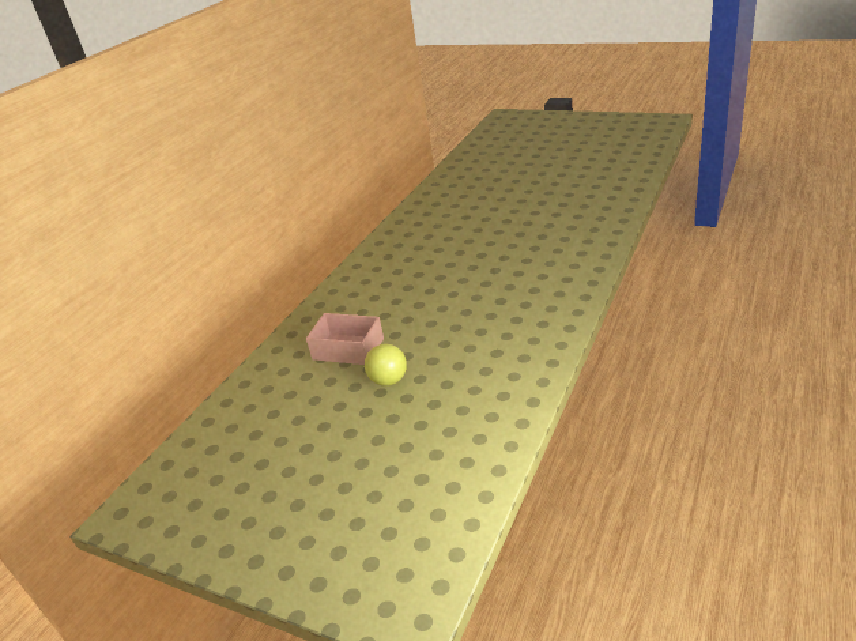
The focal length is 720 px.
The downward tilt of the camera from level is 35°.
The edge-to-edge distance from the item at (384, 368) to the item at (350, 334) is 1.0 inches.
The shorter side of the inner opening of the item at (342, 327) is 2.7 inches.
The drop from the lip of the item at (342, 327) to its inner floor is 1.7 inches.
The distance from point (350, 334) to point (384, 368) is 7.3 inches.
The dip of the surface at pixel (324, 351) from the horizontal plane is 90°.
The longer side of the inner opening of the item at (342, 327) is 3.9 inches.
